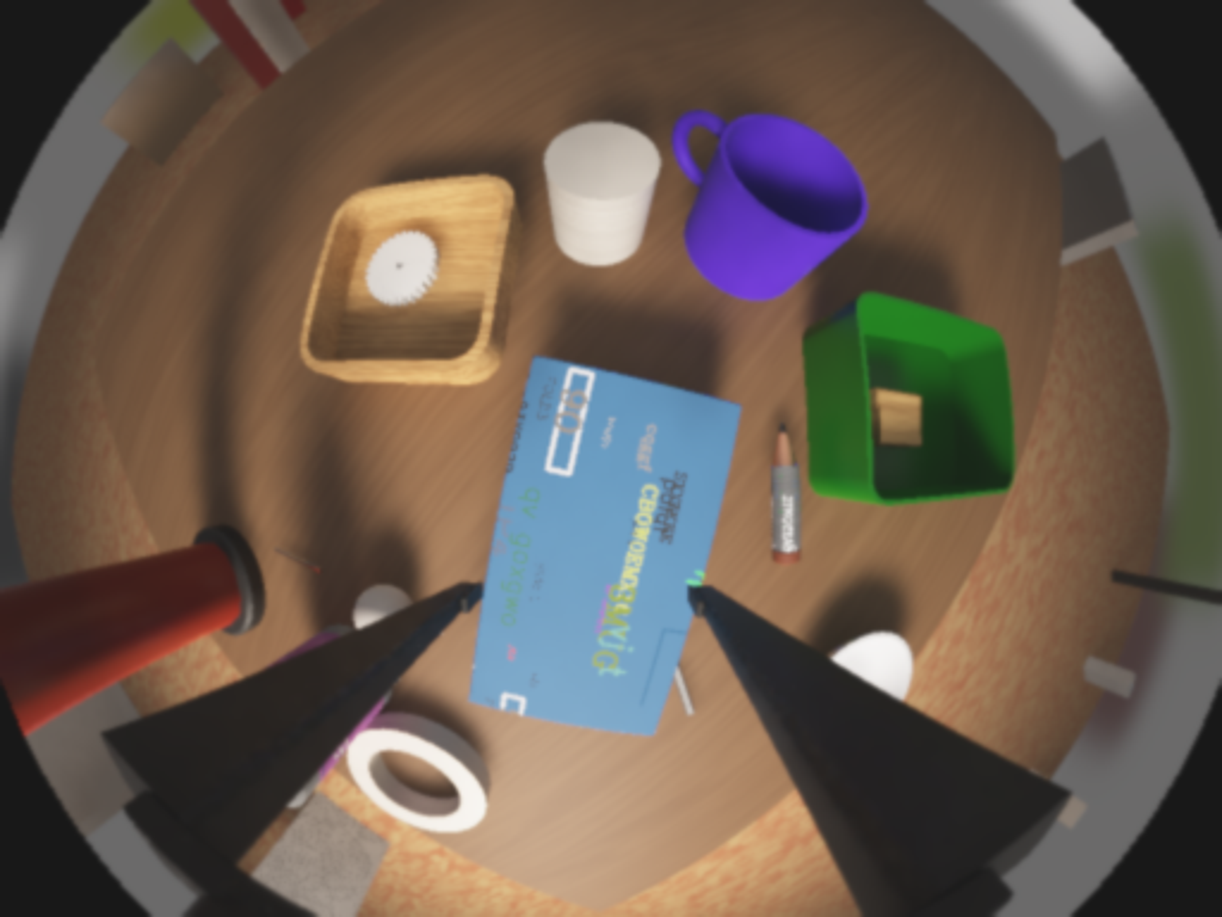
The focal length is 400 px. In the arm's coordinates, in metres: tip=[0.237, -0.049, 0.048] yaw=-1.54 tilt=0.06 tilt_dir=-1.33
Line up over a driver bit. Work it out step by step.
Driver bit: at (683, 691)
Going straight down, the gripper lands at: (585, 557)
Error right in the image ≈ 0.062 m
Error up in the image ≈ -0.104 m
Image right, in the arm's axes = (cos(yaw), sin(yaw)) = (cos(-1.54), sin(-1.54)) = (0.031, -1.000)
Image up, in the arm's axes = (-sin(yaw), cos(yaw)) = (1.000, 0.031)
Move = error right · image right + error up · image up = 0.062 · (0.031, -1.000) + (-0.104) · (1.000, 0.031) = (-0.102, -0.065) m
Target = tip + move = (0.237, -0.049) + (-0.102, -0.065) = (0.135, -0.114) m
Distance to move = √((-0.102)² + (-0.065)²) = 0.121 m
Lined up before moving (within 0.02 m)? 0.121 ≥ 0.02, so no
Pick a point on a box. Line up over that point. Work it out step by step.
Box: at (600, 545)
Going straight down, the gripper lands at: (585, 557)
Error right in the image ≈ 0.007 m
Error up in the image ≈ 0.006 m
Image right, in the arm's axes = (cos(yaw), sin(yaw)) = (cos(-1.54), sin(-1.54)) = (0.031, -1.000)
Image up, in the arm's axes = (-sin(yaw), cos(yaw)) = (1.000, 0.031)
Move = error right · image right + error up · image up = 0.007 · (0.031, -1.000) + 0.006 · (1.000, 0.031) = (0.006, -0.007) m
Target = tip + move = (0.237, -0.049) + (0.006, -0.007) = (0.243, -0.056) m
Distance to move = √(0.006² + (-0.007)²) = 0.009 m
Lined up before moving (within 0.02 m)? 0.009 < 0.02, so yes
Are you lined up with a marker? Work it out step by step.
Marker: at (786, 502)
Going straight down, the gripper lands at: (585, 557)
Error right in the image ≈ 0.117 m
Error up in the image ≈ 0.021 m
Image right, in the arm's axes = (cos(yaw), sin(yaw)) = (cos(-1.54), sin(-1.54)) = (0.031, -1.000)
Image up, in the arm's axes = (-sin(yaw), cos(yaw)) = (1.000, 0.031)
Move = error right · image right + error up · image up = 0.117 · (0.031, -1.000) + 0.021 · (1.000, 0.031) = (0.025, -0.116) m
Target = tip + move = (0.237, -0.049) + (0.025, -0.116) = (0.262, -0.165) m
Distance to move = √(0.025² + (-0.116)²) = 0.119 m
Lined up (within 0.02 m)? 0.119 ≥ 0.02, so no
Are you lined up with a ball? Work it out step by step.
Ball: at (380, 602)
Going straight down, the gripper lands at: (585, 557)
Error right in the image ≈ -0.117 m
Error up in the image ≈ -0.035 m
Image right, in the arm's axes = (cos(yaw), sin(yaw)) = (cos(-1.54), sin(-1.54)) = (0.031, -1.000)
Image up, in the arm's axes = (-sin(yaw), cos(yaw)) = (1.000, 0.031)
Move = error right · image right + error up · image up = -0.117 · (0.031, -1.000) + (-0.035) · (1.000, 0.031) = (-0.039, 0.116) m
Target = tip + move = (0.237, -0.049) + (-0.039, 0.116) = (0.198, 0.067) m
Distance to move = √((-0.039)² + 0.116²) = 0.122 m
Lined up (within 0.02 m)? 0.122 ≥ 0.02, so no
